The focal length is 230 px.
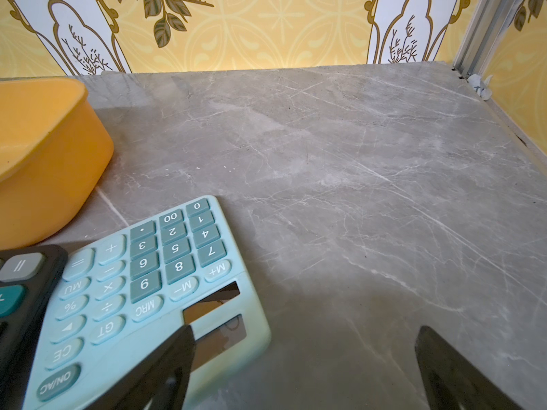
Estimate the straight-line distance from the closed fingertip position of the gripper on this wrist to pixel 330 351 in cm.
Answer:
6.8

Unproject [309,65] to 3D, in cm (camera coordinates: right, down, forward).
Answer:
(6.9, -24.1, 42.2)

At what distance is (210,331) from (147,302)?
1.77 inches

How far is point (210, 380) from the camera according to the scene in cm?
12.9

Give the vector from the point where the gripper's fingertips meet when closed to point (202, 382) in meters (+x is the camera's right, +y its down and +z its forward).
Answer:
(-0.049, 0.038, 0.034)

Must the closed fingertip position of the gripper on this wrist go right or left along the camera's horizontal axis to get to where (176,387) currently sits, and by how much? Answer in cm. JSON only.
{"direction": "left", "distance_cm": 4.7}

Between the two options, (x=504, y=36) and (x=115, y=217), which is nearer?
(x=115, y=217)

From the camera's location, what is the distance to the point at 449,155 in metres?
0.240

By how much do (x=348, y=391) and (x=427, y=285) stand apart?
9.0cm

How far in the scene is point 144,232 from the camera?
0.191m

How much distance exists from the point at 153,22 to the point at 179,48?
4.4 cm

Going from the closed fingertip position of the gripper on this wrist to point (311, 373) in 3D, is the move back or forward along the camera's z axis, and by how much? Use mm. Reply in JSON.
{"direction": "forward", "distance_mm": 45}

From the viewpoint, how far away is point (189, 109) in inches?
13.69

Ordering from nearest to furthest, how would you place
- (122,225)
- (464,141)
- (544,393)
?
(544,393)
(122,225)
(464,141)

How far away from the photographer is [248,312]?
0.461 feet

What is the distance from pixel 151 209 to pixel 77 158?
68mm

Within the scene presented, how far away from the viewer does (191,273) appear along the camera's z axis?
161mm

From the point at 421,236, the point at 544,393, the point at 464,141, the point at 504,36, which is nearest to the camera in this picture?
the point at 544,393

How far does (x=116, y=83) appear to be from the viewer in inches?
16.54

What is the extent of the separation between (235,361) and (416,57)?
0.514m

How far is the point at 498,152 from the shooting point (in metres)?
0.236

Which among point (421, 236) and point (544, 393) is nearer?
point (544, 393)

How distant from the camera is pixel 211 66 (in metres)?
0.438

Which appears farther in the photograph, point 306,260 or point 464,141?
point 464,141

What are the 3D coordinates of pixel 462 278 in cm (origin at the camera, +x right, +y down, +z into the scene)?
(14.4, 5.3, 15.9)

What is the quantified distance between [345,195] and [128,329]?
189 mm

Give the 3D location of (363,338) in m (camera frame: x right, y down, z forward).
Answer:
(0.060, 0.083, 0.146)
